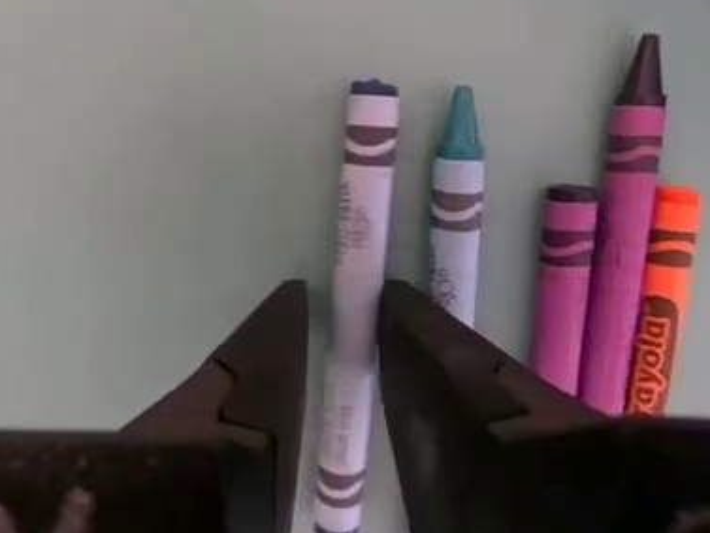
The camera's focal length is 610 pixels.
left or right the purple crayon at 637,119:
right
